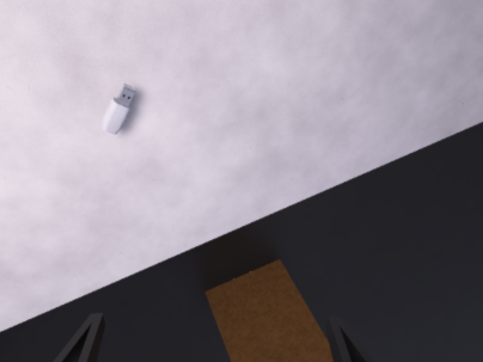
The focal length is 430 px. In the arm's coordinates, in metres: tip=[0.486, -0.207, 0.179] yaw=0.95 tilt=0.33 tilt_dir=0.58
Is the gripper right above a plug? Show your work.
Plug: pixel (118, 110)
Going straight down, the gripper lands at: (129, 93)
Offset right in the picture: about -0.009 m
Offset up in the picture: about -0.010 m
Picture right, in the arm's axes = (cos(yaw), sin(yaw)) = (cos(0.95), sin(0.95)) = (0.582, 0.813)
Picture up, in the arm's axes = (-sin(yaw), cos(yaw)) = (-0.813, 0.582)
Move = offset right * picture right + offset up * picture up = -0.009 * (0.582, 0.813) + (-0.010) * (-0.813, 0.582) = (0.003, -0.013) m
New position = tip + move = (0.486, -0.207) + (0.003, -0.013) = (0.489, -0.220) m
Length of the move = sqrt(0.003^2 + (-0.013)^2) = 0.013 m
Lined up (within 0.02 m)? 0.013 < 0.02, so yes
